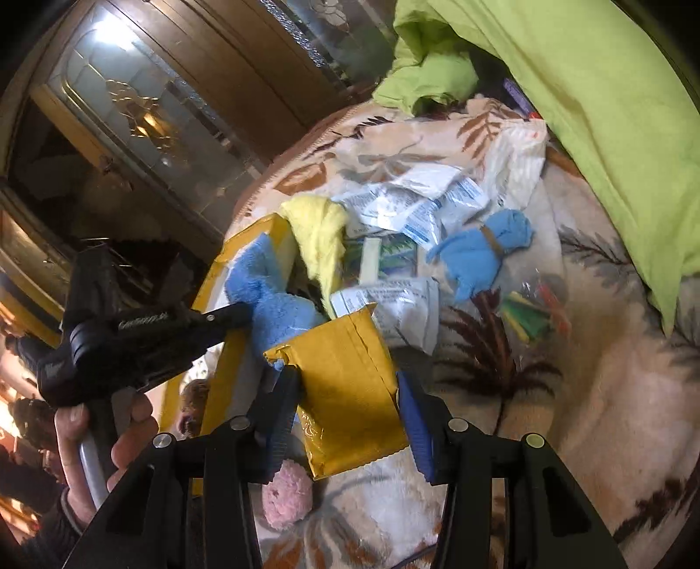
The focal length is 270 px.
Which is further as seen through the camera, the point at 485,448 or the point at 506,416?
the point at 506,416

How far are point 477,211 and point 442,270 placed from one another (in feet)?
0.196

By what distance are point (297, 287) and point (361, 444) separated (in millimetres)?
202

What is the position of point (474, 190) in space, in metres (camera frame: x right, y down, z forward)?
(0.111, -0.096, 0.199)

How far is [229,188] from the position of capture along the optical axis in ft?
3.489

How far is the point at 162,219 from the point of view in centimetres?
110.0

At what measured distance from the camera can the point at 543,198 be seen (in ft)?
0.558

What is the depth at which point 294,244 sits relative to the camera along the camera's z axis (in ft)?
0.922

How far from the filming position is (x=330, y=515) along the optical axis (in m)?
0.141

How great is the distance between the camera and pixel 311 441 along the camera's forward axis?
108 millimetres

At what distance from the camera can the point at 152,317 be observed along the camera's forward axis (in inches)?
5.25

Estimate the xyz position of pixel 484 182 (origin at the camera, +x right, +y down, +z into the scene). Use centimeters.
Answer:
(11.9, -10.2, 19.3)

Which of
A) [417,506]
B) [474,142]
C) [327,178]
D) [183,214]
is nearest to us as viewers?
[417,506]

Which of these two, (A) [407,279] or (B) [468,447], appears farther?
(A) [407,279]

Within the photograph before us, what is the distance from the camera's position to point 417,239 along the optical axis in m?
0.229

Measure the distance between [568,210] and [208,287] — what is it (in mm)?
465

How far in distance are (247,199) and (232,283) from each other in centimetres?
43.2
